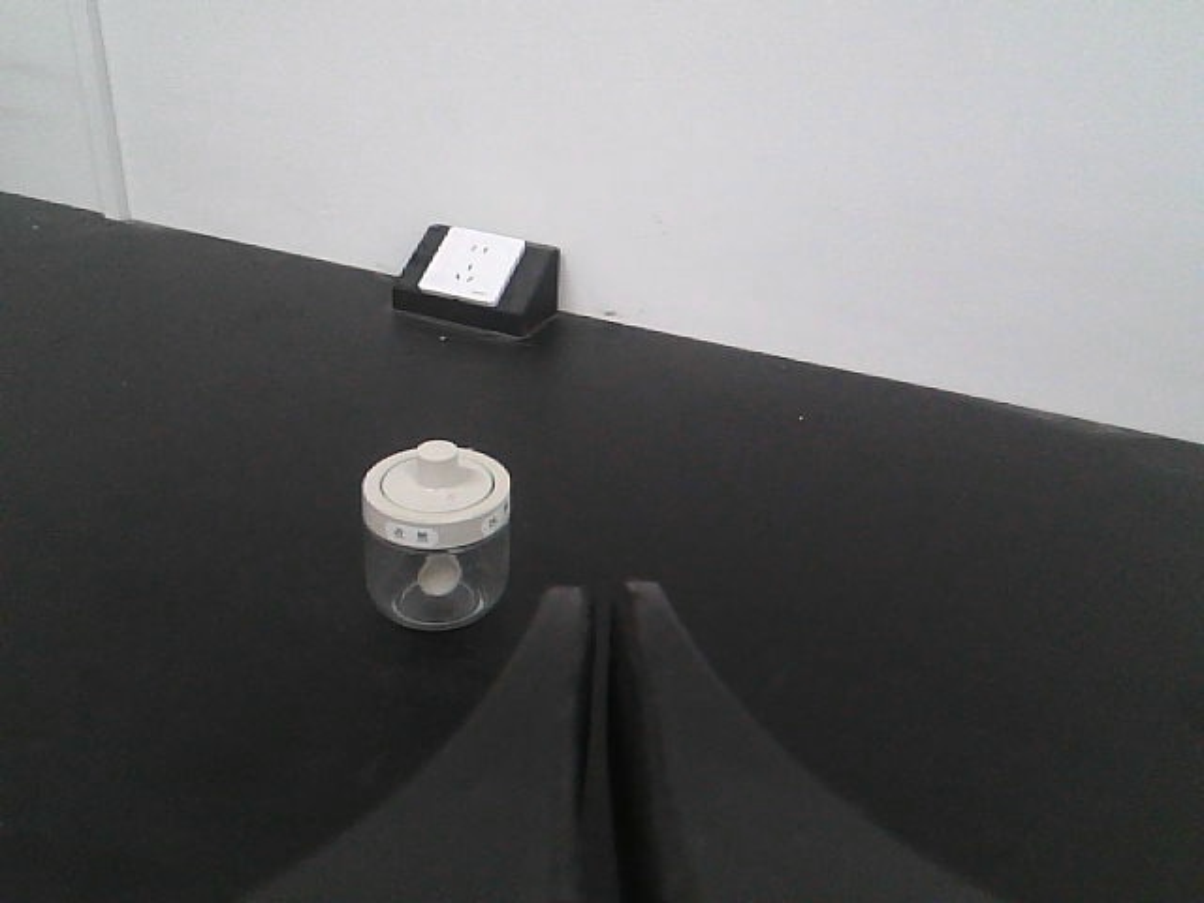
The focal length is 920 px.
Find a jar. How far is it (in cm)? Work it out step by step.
Location: (437, 497)
Edges: (435, 441), (435, 629)
Span in pixels = 629 − 441 = 188 px
True span ≈ 10.4 cm
Depth = focal length × true span / span in pixels = 920 × 10.4 / 188 = 50.9 cm
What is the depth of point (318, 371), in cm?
79.6
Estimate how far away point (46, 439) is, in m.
0.667
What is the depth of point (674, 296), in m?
0.923
